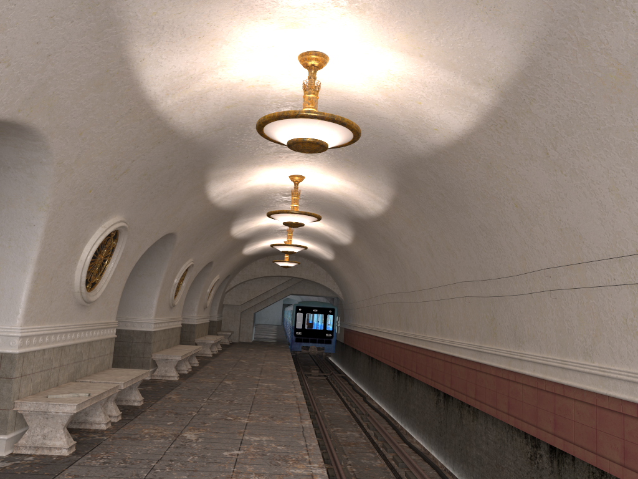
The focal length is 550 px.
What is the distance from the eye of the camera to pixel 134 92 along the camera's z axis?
505 cm

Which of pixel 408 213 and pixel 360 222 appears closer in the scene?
pixel 408 213

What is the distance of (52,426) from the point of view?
18.2 ft

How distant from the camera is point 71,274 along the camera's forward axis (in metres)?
6.56

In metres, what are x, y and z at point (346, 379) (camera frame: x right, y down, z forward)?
(1.07, 5.53, 21.83)

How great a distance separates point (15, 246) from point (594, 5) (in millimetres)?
5375

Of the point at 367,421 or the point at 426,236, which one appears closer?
the point at 426,236

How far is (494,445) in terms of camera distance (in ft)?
25.4

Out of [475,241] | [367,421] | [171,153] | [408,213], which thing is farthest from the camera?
[367,421]

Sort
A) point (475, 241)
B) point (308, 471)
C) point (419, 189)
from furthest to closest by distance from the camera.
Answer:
point (419, 189) → point (475, 241) → point (308, 471)

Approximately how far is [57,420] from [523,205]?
5279 mm

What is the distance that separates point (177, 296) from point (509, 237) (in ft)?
29.7

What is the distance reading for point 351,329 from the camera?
22.5 meters

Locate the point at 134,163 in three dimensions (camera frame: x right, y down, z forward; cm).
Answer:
(-214, -88, 643)

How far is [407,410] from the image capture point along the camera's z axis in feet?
42.0

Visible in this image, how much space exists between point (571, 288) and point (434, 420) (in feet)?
19.3

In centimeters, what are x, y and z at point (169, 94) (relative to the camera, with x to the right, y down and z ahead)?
(-148, -143, 547)

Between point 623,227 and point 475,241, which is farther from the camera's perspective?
point 475,241

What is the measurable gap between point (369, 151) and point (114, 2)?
4607mm

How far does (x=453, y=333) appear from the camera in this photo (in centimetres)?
950

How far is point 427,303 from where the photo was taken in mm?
11024

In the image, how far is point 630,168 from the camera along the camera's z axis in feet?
13.6

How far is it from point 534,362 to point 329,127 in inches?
146
